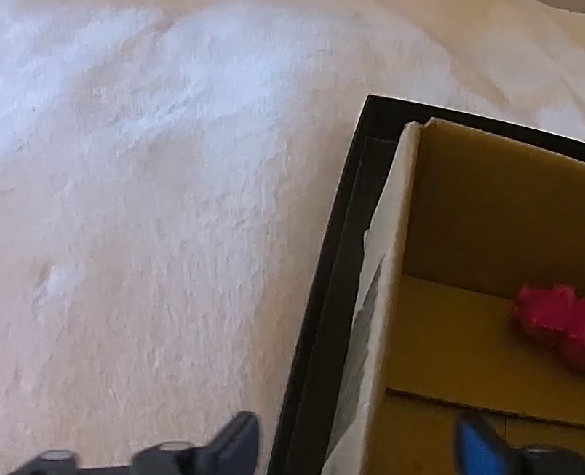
What depth would a depth sensor at the camera report for the surface at 292,233? Tell me briefly.
The depth at the surface at 292,233 is 30.7 centimeters.
camera to the surface at 536,67 longer than camera to the surface at 73,346?
yep
Please compute the straight-line distance between the surface at 429,266 and the surface at 4,190. Answer in a sentence.
The 3D distance between the surface at 429,266 and the surface at 4,190 comes to 28.7 centimeters.
Measure the straight-line distance from the surface at 448,396 to the surface at 292,233. Answer in a sentence.
The estimated distance from the surface at 292,233 to the surface at 448,396 is 12.7 centimeters.
Depth of the surface at 462,370 from the viewer? Answer in a sentence.
From the lens, the surface at 462,370 is about 24.0 centimeters away.
